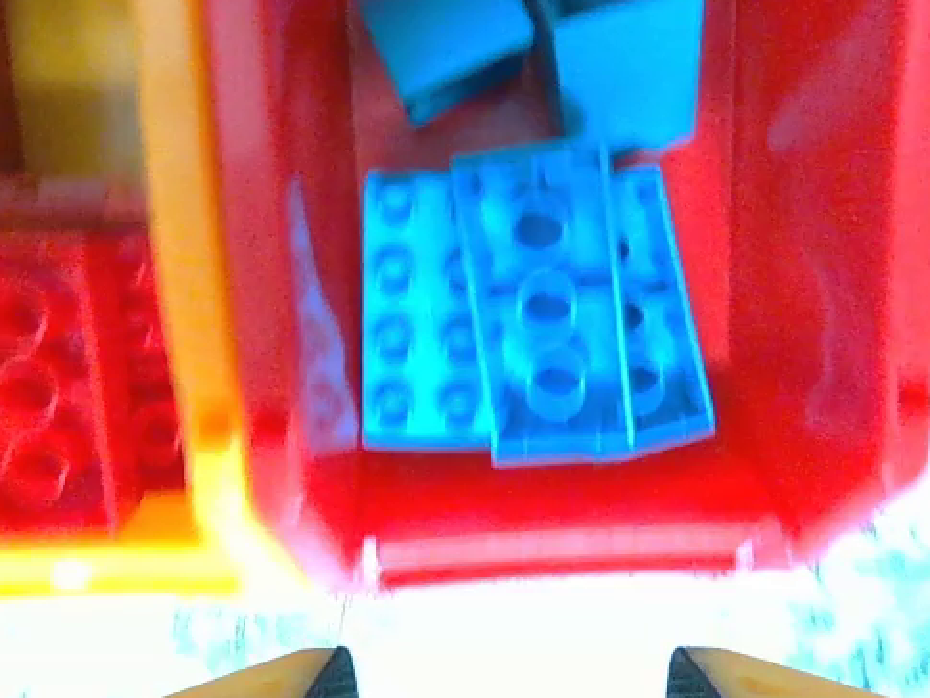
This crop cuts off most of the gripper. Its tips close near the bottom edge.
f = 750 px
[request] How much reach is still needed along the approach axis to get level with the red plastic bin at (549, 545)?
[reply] 7.1cm
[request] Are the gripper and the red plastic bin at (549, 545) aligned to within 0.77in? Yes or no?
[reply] no
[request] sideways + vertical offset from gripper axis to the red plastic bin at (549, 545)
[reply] right by 1.0cm, then down by 3.0cm
